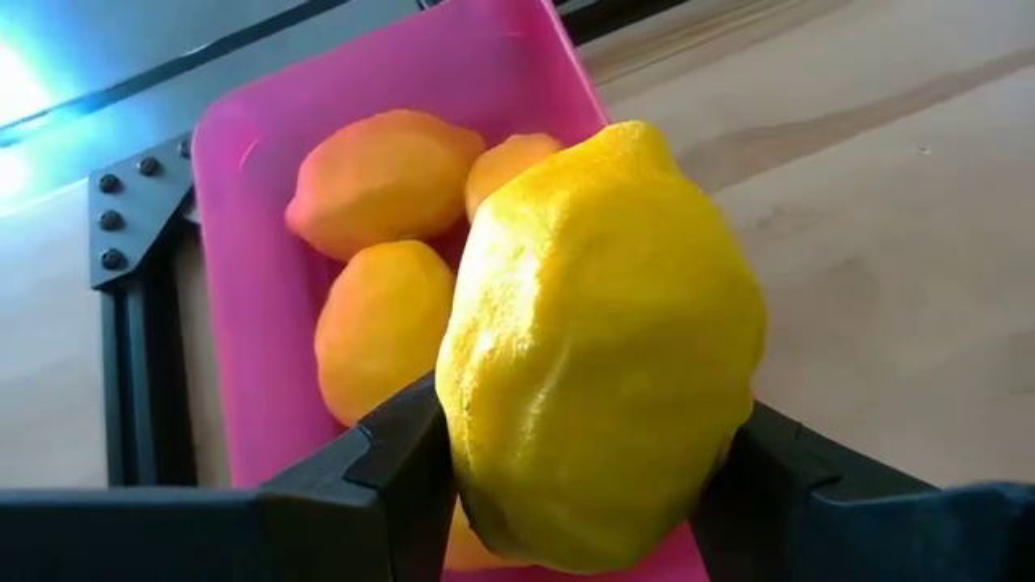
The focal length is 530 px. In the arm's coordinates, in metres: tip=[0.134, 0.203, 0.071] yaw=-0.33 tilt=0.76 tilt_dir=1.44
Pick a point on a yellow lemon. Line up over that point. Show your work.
Yellow lemon: at (597, 350)
Where the gripper would land: (569, 386)
Offset right in the picture: about 0.008 m
Offset up in the picture: about -0.006 m, after correcting for the viewing angle (in raw pixels, the point is above the landing spot)
Picture right, in the arm's axes = (cos(yaw), sin(yaw)) = (cos(-0.33), sin(-0.33)) = (0.946, -0.324)
Picture up, in the arm's axes = (-sin(yaw), cos(yaw)) = (0.324, 0.946)
Move = offset right * picture right + offset up * picture up = 0.008 * (0.946, -0.324) + (-0.006) * (0.324, 0.946) = (0.006, -0.008) m
New position = tip + move = (0.134, 0.203) + (0.006, -0.008) = (0.140, 0.195) m
Distance to move = sqrt(0.006^2 + (-0.008)^2) = 0.010 m
Lined up to begin with (within 0.02 m)? 0.010 < 0.02, so yes
